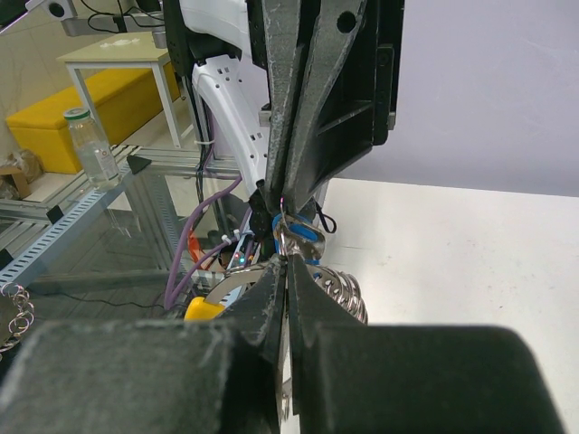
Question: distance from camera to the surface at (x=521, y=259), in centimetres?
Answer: 54.0 cm

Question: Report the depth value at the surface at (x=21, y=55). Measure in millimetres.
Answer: 2383 mm

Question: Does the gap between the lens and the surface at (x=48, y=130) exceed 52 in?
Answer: yes

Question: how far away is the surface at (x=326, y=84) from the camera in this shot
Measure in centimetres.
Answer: 14.0 cm

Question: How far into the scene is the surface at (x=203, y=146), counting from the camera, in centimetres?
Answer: 80.9 cm

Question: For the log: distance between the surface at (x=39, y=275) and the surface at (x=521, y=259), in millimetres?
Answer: 789 mm

